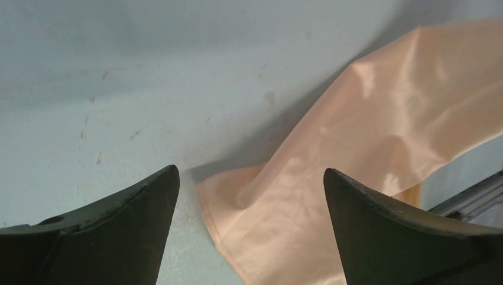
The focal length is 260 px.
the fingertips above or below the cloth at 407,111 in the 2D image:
below
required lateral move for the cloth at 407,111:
right
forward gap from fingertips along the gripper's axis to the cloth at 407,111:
6.6in
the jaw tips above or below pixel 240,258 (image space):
above
